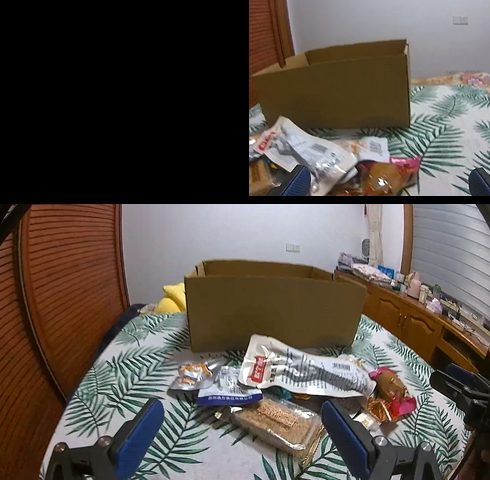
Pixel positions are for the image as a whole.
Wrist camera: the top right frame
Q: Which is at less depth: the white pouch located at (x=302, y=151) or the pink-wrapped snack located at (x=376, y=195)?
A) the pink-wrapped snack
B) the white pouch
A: A
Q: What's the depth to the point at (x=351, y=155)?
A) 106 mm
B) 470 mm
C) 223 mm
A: C
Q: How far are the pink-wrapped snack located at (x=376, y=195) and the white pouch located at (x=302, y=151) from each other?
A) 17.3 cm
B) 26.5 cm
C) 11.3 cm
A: C
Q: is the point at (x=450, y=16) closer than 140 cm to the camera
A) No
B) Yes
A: A
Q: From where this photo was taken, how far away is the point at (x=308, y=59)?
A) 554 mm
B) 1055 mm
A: A
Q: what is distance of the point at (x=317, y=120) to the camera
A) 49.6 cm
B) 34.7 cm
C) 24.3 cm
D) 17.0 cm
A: B
